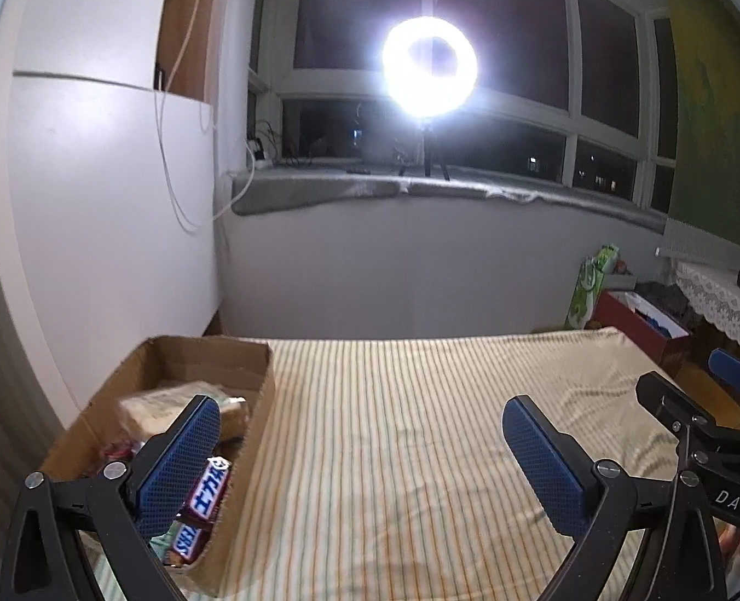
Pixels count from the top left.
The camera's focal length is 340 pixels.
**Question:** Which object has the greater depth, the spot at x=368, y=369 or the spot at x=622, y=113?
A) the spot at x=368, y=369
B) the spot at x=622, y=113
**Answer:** B

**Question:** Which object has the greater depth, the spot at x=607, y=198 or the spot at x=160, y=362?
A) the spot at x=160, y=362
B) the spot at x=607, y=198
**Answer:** B

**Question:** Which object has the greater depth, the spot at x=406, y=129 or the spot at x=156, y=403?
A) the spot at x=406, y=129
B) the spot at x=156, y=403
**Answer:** A

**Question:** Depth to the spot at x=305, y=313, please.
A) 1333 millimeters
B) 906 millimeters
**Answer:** B

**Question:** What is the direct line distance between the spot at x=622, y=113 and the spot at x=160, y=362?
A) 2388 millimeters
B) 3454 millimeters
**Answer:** A

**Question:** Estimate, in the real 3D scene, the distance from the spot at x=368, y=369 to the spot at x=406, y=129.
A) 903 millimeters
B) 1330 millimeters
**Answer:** B

